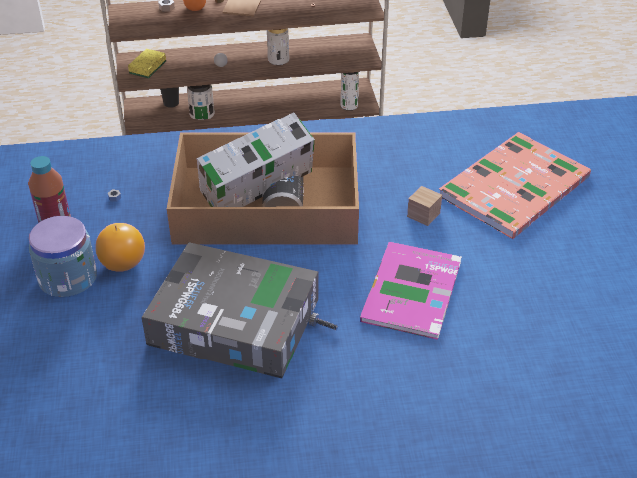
> Say whether the bottle at pixel (47, 190) is located less than 300 centimetres from the camera that shot this. Answer yes or no.
yes
> farther from camera: pixel (224, 98) or the box at pixel (255, 162)?
pixel (224, 98)
> From the camera's point of view, is pixel (553, 202) or pixel (181, 321) farther away?
pixel (553, 202)
> How far back from the lens is the block at pixel (424, 205) (centimetres)? Write numbers in words.
one hundred fifty-five centimetres
> How far off is pixel (128, 95) from whoever took this picture (centimetres)? Write numbers in words.
three hundred fifty-three centimetres
> What distance is pixel (338, 112) from the camera at (centimetres)? Write numbers in words.
two hundred eighty-eight centimetres
